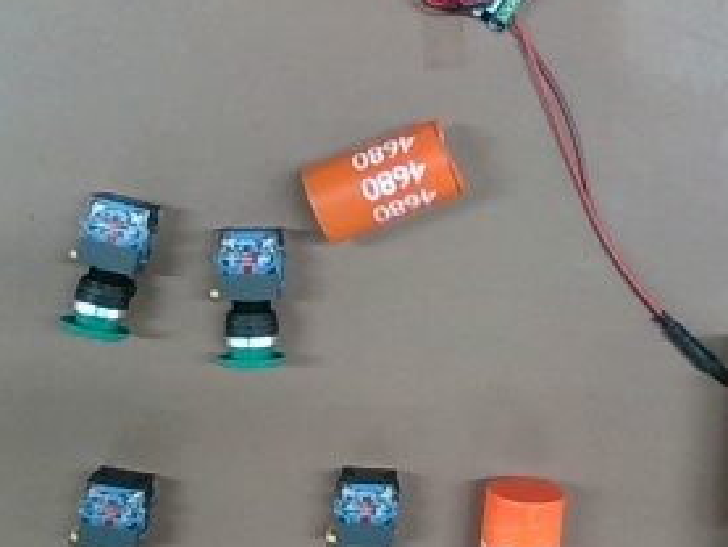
What's the depth of the spot at pixel <90, 490> in this frame?

59.5 centimetres

What's the camera depth reading for the spot at pixel <337, 524>?

58.7 centimetres

Any idea how far the spot at pixel <592, 124> is from the spot at pixel <90, 490>?

35.2 centimetres

Tell me how far into the scene the spot at pixel <592, 124> sits, measured from the camera.

57.2 centimetres

